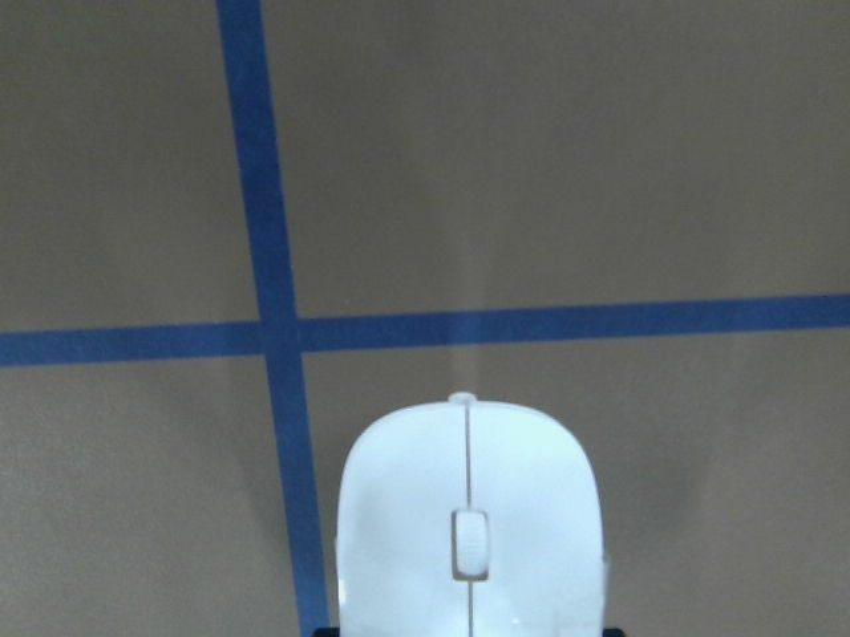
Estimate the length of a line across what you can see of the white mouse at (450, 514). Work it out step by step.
Real size ~ 5.7 cm
Edges: (339, 514), (599, 514)
Size in pixels = 599 - 339 = 260 px
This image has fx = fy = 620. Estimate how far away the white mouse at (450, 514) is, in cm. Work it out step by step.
Depth = focal length * real size / size in pixels = 620 * 5.7 / 260 = 13.6 cm
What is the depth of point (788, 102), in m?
0.152
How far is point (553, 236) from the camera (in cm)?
16.2
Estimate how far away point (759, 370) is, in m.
0.178
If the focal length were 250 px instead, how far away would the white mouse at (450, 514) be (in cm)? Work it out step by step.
Depth = focal length * real size / size in pixels = 250 * 5.7 / 260 = 5.5 cm
